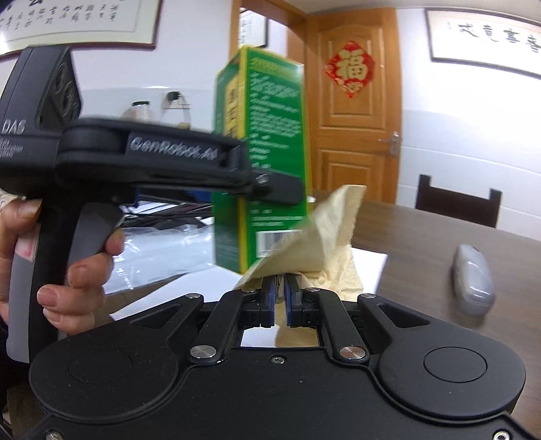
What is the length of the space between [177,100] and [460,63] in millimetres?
1879

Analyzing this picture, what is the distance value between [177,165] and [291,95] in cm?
11.2

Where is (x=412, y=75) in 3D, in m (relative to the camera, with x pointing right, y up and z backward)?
(0.988, 1.054, -1.452)

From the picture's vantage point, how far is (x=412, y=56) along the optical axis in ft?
4.586

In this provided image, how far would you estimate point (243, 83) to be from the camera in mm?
144

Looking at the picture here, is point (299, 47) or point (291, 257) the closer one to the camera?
point (291, 257)

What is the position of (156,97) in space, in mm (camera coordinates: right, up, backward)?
(-611, 604, -1051)

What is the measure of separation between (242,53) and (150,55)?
1237 millimetres

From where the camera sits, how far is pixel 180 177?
9.3 centimetres

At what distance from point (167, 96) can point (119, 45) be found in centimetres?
39.7

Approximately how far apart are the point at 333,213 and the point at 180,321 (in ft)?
0.404

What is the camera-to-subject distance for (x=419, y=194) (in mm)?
956

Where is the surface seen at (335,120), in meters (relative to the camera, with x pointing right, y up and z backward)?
(0.446, 0.774, -1.845)

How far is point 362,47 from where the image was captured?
151.7 cm

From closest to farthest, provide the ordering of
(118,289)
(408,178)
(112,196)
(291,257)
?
(112,196), (291,257), (118,289), (408,178)

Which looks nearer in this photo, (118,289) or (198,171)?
(198,171)

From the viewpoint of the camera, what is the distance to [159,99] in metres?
1.068

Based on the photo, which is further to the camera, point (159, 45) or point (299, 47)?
point (299, 47)

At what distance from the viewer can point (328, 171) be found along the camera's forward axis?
1.999 metres

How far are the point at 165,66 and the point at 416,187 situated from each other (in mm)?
1807

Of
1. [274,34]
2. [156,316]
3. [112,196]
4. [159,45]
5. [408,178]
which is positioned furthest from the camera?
[274,34]

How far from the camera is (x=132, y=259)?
28.5 cm

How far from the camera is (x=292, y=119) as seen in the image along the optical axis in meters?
0.164
